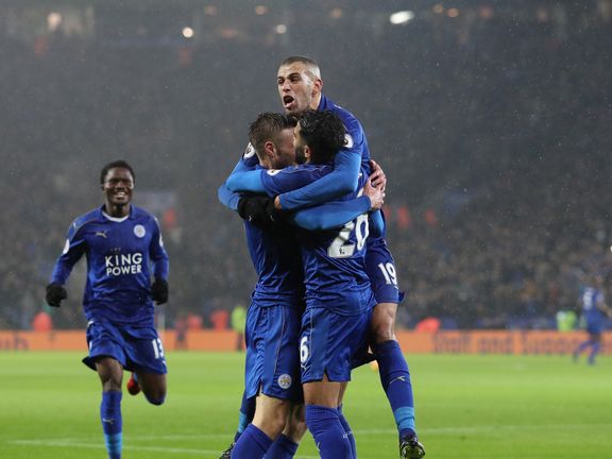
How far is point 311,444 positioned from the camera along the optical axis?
1117 cm

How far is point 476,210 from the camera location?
44.6m

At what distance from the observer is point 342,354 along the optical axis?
6.51 meters

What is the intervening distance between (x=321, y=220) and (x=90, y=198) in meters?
40.9

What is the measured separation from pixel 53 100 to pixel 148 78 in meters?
3.42

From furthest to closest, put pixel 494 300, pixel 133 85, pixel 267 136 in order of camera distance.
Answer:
pixel 133 85
pixel 494 300
pixel 267 136

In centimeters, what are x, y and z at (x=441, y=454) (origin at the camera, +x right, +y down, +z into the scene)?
(106, 176, 1054)

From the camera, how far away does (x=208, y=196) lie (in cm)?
4678

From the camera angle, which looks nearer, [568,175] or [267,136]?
[267,136]

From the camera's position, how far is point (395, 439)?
11.7 meters

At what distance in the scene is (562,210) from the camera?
4271cm

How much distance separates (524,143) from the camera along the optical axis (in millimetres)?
45775

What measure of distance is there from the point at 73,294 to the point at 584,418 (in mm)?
30893

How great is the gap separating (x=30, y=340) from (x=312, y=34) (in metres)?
14.7

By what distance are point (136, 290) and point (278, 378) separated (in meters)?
4.15

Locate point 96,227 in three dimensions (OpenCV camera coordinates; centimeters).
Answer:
(-163, -1, 1046)

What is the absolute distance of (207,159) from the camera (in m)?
47.8

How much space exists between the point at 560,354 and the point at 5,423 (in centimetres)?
2337

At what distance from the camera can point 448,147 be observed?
1860 inches

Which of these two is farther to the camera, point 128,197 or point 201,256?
point 201,256

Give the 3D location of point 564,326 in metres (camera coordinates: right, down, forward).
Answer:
(7.07, 2.66, 36.68)

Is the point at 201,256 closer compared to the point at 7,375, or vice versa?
the point at 7,375

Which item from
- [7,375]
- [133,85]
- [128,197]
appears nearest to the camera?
[128,197]
